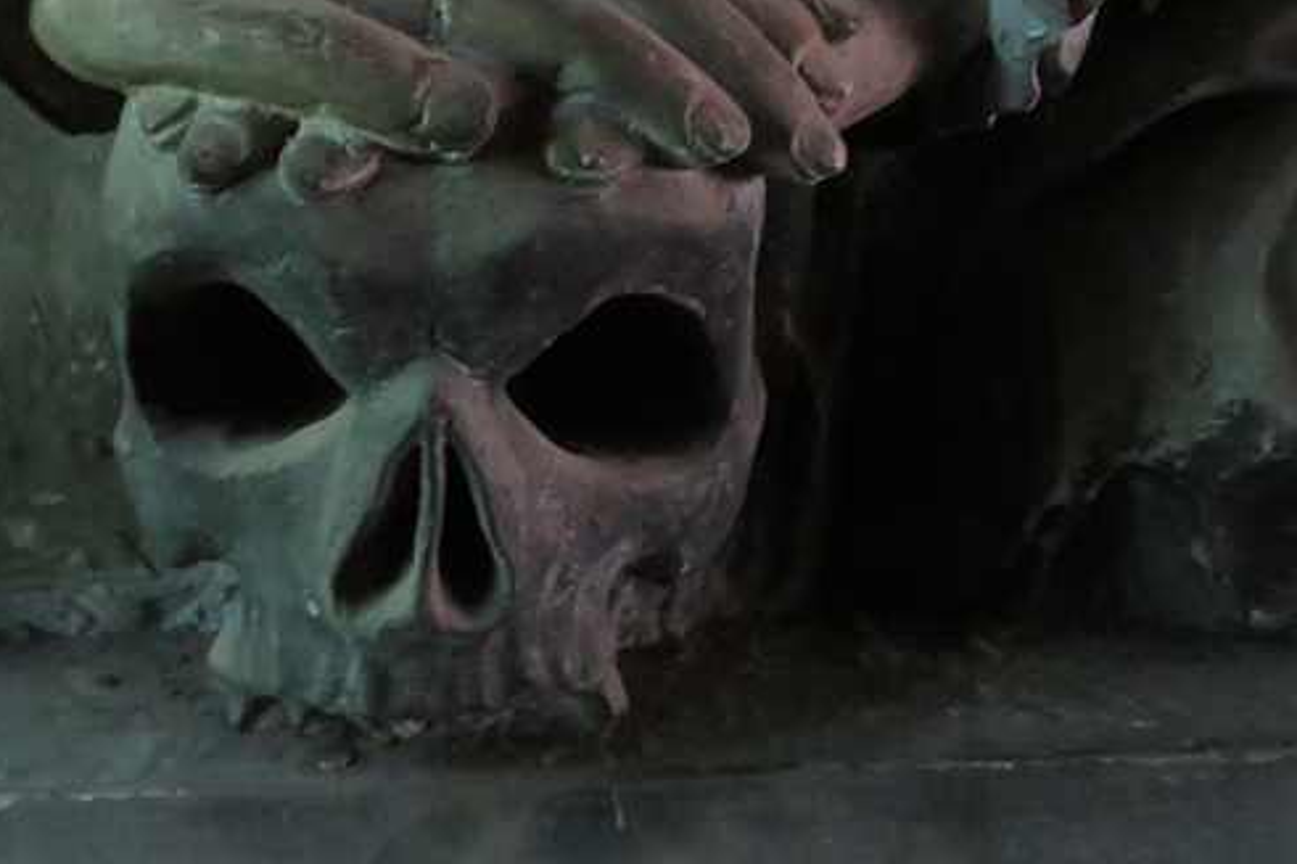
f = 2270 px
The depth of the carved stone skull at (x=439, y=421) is 46cm.
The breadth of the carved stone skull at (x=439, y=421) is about 13cm.
